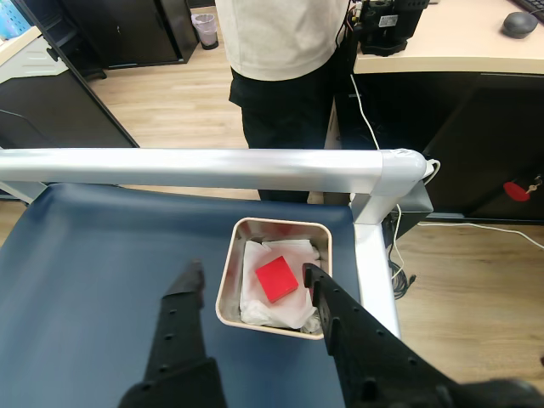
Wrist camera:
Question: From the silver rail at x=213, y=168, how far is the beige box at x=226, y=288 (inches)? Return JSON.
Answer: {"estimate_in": 3.9}

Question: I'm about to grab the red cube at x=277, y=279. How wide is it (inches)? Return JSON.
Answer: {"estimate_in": 1.1}

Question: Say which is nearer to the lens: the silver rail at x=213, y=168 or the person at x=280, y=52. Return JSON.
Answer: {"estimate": "silver rail"}

